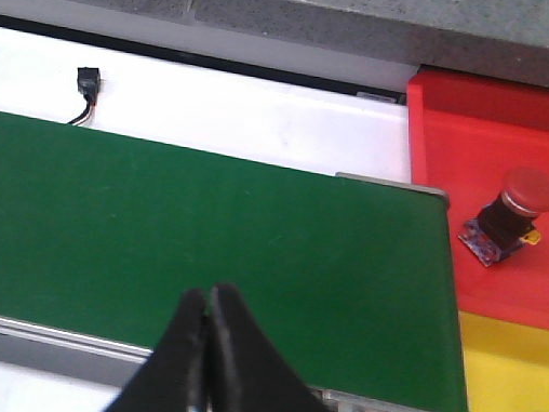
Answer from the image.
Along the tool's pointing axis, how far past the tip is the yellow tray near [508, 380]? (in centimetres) 19.1cm
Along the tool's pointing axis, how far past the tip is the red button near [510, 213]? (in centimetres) 24.8cm
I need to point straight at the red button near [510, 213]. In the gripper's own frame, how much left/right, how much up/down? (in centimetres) Right 20.8cm, then down 8.1cm
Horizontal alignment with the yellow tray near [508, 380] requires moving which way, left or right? Right
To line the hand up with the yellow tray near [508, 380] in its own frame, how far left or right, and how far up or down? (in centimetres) Right 19.5cm, then down 17.6cm
